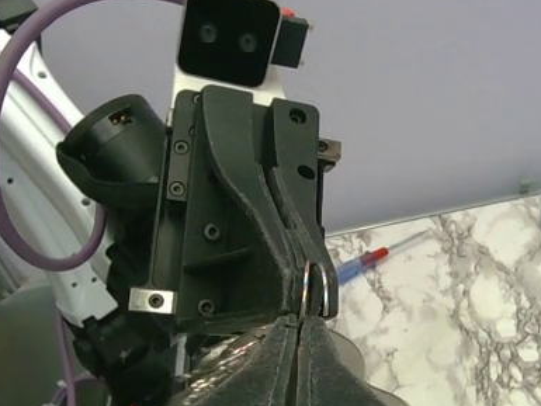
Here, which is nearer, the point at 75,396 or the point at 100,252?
the point at 100,252

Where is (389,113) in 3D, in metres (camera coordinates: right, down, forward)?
(0.172, -0.129, 0.793)

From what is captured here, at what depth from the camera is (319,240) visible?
17.2 cm

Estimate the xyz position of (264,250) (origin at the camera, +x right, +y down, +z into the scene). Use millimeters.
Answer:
(-1, 15, 167)

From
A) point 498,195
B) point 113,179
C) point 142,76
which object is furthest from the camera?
point 498,195

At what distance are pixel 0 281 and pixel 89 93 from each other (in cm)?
33.4

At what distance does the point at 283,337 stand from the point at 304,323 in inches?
0.54

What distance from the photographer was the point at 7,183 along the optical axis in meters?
0.475

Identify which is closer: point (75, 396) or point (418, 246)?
point (75, 396)

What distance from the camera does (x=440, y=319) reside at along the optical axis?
0.635 metres

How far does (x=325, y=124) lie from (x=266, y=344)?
698mm

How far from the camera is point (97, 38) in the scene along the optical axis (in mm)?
724

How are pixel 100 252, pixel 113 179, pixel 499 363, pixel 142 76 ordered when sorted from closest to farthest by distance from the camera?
1. pixel 113 179
2. pixel 100 252
3. pixel 499 363
4. pixel 142 76

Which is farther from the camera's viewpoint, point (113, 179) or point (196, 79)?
point (113, 179)

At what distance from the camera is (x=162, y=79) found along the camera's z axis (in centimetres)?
75.3

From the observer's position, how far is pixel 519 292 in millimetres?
642

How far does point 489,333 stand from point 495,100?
364mm

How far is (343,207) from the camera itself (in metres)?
0.867

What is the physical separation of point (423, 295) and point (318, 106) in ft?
0.984

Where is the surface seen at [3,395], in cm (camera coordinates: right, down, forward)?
(-32.8, 23.7, 68.7)

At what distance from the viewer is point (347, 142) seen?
81.2 cm

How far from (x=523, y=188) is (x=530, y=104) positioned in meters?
0.145

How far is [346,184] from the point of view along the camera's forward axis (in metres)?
0.849
